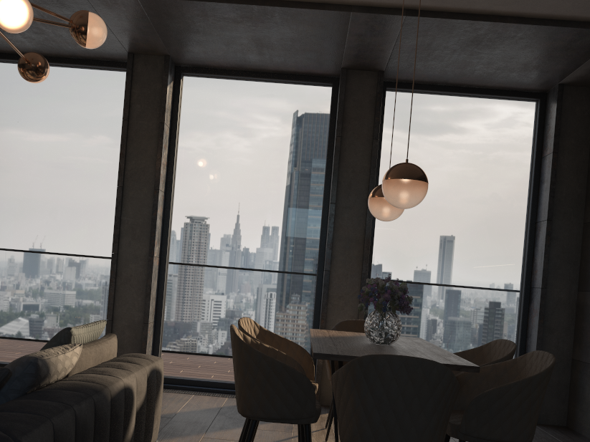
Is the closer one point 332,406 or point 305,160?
point 332,406

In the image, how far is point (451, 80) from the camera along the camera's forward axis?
589cm

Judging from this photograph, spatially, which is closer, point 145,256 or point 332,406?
point 332,406

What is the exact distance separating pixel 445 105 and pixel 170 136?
2579 mm

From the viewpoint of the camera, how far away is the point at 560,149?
5720 mm

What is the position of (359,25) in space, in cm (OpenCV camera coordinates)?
(47, -143, 484)

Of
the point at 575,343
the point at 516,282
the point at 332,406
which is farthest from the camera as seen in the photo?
the point at 516,282

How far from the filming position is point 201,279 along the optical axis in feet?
19.4

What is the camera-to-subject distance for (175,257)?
234 inches

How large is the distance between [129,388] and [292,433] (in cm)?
182

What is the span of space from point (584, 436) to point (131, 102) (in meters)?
4.85

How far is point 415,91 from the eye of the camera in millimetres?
6055

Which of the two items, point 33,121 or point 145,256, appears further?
point 33,121

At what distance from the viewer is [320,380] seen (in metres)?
5.52

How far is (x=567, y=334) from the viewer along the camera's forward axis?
5.56m

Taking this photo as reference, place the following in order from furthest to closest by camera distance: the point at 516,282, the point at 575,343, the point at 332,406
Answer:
the point at 516,282 → the point at 575,343 → the point at 332,406

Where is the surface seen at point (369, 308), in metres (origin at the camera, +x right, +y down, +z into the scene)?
(0.70, 0.82, 5.87)

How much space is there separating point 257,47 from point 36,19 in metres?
2.25

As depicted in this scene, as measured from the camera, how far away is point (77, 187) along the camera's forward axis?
19.7ft

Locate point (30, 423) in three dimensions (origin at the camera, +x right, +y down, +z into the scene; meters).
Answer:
(-0.83, 0.63, 1.92)

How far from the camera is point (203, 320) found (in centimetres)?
588

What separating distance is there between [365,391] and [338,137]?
3535 mm

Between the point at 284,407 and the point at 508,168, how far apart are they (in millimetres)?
3839
